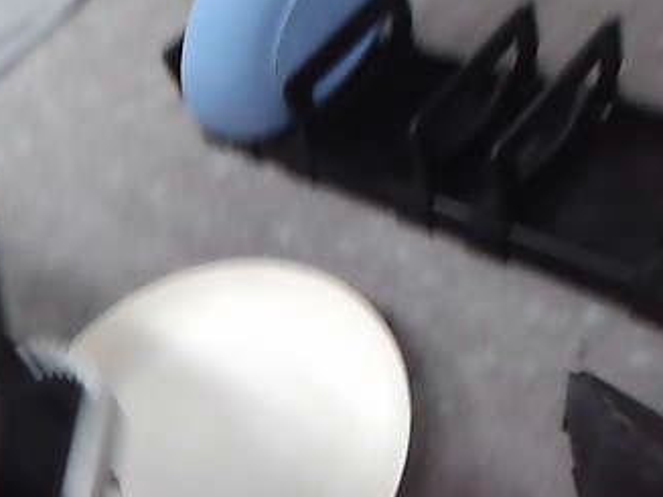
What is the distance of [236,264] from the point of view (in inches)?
19.32

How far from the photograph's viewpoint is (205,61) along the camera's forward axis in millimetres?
449

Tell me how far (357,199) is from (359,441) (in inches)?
6.09

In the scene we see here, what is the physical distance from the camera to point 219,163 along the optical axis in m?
0.586

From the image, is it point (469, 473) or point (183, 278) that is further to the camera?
point (183, 278)

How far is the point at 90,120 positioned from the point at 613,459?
602 millimetres

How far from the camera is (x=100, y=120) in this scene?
0.659 metres

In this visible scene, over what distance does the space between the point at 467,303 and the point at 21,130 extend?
1.292 ft

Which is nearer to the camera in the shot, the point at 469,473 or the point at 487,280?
the point at 469,473

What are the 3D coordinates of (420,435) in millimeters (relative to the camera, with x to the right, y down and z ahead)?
(40, 83, 422)

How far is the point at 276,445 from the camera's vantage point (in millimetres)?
437

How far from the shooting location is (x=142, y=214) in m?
0.577

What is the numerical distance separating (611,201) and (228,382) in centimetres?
21.3

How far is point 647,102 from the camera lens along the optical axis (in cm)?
50.9

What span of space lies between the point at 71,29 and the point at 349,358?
461mm

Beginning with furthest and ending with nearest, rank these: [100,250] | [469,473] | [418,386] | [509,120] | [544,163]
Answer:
[100,250]
[509,120]
[544,163]
[418,386]
[469,473]

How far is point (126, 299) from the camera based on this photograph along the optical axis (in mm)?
532

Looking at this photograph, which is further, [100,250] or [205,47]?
[100,250]

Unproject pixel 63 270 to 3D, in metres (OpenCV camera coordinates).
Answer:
(-0.166, 0.014, 0.564)

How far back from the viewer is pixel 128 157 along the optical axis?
62.1 centimetres

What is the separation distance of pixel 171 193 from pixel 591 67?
269 mm

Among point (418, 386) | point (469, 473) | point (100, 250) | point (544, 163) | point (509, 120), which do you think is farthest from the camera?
point (100, 250)

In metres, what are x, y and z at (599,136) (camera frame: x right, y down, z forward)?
(0.142, -0.060, 0.494)
